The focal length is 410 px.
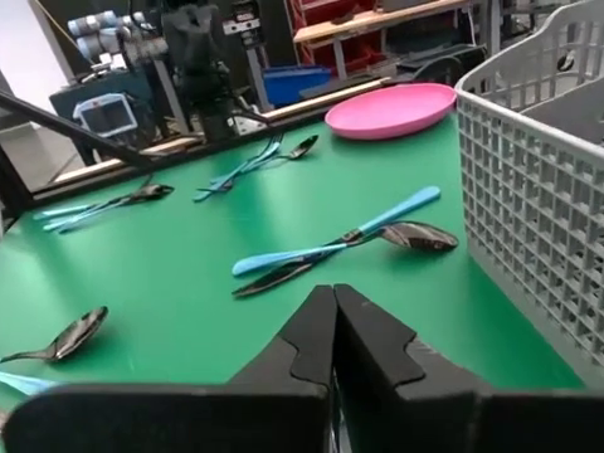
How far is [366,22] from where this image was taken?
3.030 metres

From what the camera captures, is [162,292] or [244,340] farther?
[162,292]

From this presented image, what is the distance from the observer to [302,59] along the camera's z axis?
12.228 ft

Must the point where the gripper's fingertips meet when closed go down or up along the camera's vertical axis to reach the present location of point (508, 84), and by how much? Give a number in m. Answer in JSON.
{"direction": "up", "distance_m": 0.115}

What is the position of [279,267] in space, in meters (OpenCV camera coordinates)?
(-0.020, 0.037, 0.368)

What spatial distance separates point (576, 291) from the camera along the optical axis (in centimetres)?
19.2

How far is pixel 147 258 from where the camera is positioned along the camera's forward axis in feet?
1.459

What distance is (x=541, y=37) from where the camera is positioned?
10.34 inches

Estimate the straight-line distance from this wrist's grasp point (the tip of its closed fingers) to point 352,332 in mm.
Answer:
29

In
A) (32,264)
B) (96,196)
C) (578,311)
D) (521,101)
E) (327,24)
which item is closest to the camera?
(578,311)

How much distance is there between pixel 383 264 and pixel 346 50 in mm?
3756

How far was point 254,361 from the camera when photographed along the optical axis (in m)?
0.064

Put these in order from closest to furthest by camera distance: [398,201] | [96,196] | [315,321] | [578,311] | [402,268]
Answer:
[315,321] < [578,311] < [402,268] < [398,201] < [96,196]

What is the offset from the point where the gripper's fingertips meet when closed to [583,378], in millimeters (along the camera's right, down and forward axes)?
(138, 60, 103)

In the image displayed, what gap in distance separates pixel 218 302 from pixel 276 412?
1.072 feet

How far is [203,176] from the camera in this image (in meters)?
0.629

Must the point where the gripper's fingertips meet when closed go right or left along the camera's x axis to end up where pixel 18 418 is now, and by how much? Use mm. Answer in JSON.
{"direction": "left", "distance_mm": 33}

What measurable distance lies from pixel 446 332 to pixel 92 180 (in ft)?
2.191

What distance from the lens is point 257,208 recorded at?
19.25 inches

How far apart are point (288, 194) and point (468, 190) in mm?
254

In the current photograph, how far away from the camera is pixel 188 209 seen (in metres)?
0.534

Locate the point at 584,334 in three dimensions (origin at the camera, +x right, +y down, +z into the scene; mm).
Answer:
(142, 54, 204)

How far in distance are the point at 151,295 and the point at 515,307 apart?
0.305 m

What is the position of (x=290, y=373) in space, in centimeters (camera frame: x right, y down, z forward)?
(-0.2, 2.2, 6.0)

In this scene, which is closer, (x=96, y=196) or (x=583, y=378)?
(x=583, y=378)

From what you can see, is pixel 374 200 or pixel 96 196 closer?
pixel 374 200

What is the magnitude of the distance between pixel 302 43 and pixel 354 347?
3521 millimetres
